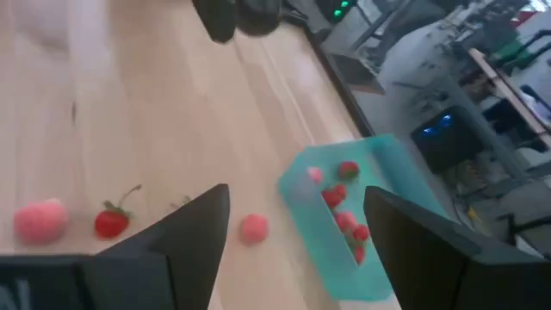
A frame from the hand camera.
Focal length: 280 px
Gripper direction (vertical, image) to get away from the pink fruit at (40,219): up.
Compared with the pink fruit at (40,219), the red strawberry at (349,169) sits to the right in the photo.
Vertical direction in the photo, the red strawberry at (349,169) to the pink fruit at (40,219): down.
